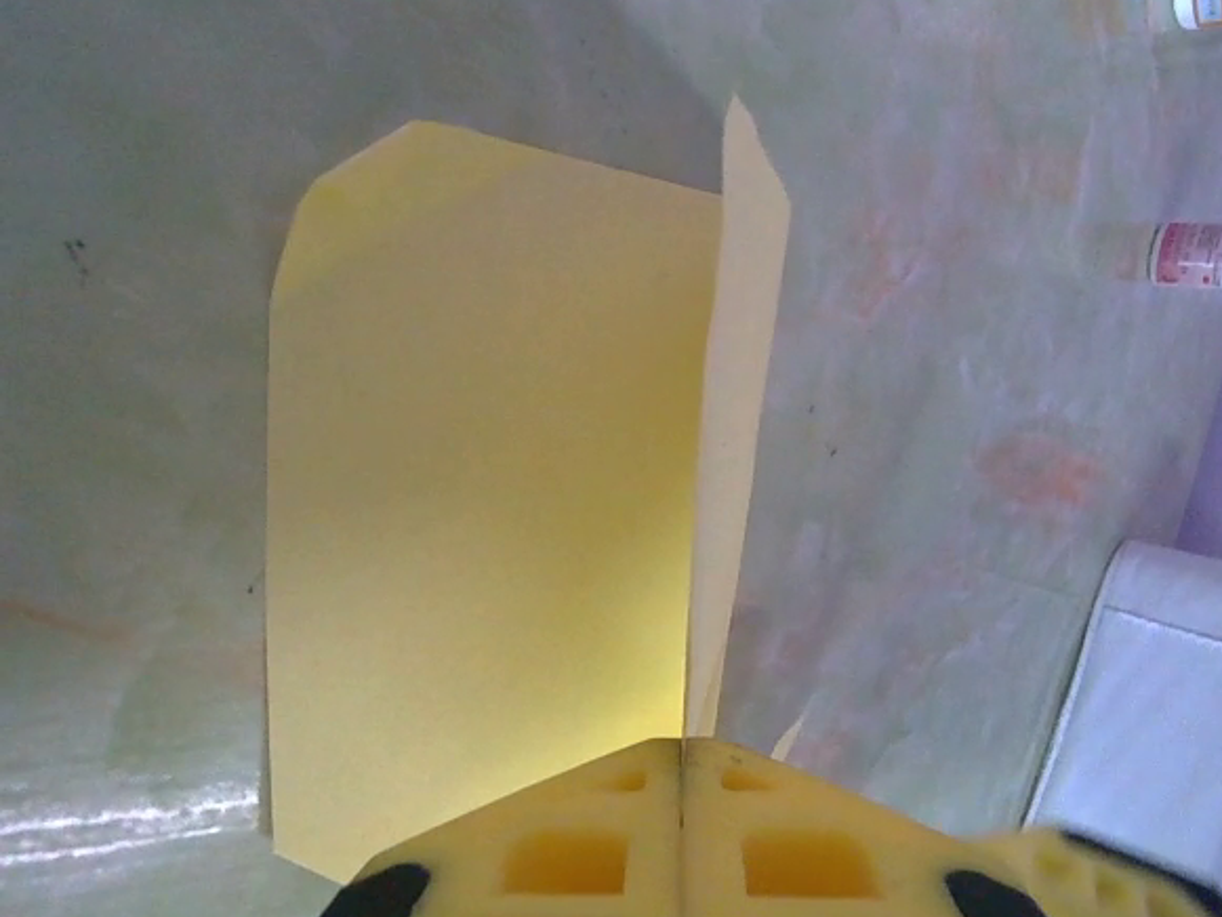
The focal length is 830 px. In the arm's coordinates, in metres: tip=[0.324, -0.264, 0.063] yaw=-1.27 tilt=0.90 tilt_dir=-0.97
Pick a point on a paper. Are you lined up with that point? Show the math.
Paper: pixel (493, 303)
Spot straight below the gripper: (440, 609)
Offset right in the picture ≈ 0.012 m
Offset up in the picture ≈ 0.045 m
Picture right, in the arm's axes = (cos(yaw), sin(yaw)) = (cos(-1.27), sin(-1.27)) = (0.296, -0.955)
Picture up, in the arm's axes = (-sin(yaw), cos(yaw)) = (0.955, 0.296)
Move = offset right * picture right + offset up * picture up = 0.012 * (0.296, -0.955) + 0.045 * (0.955, 0.296) = (0.047, 0.002) m
New position = tip + move = (0.324, -0.264) + (0.047, 0.002) = (0.371, -0.262) m
Length of the move = sqrt(0.047^2 + 0.002^2) = 0.047 m
Lined up (within 0.02 m)? 0.047 >= 0.02, so no
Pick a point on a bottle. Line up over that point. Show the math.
Bottle: pixel (1199, 1)
Spot straight below the gripper: (440, 609)
Offset right in the picture ≈ 0.337 m
Offset up in the picture ≈ 0.144 m
Picture right, in the arm's axes = (cos(yaw), sin(yaw)) = (cos(-1.27), sin(-1.27)) = (0.296, -0.955)
Picture up, in the arm's axes = (-sin(yaw), cos(yaw)) = (0.955, 0.296)
Move = offset right * picture right + offset up * picture up = 0.337 * (0.296, -0.955) + 0.144 * (0.955, 0.296) = (0.237, -0.279) m
New position = tip + move = (0.324, -0.264) + (0.237, -0.279) = (0.561, -0.543) m
Length of the move = sqrt(0.237^2 + (-0.279)^2) = 0.366 m
Lined up already (within 0.02 m)? 0.366 >= 0.02, so no
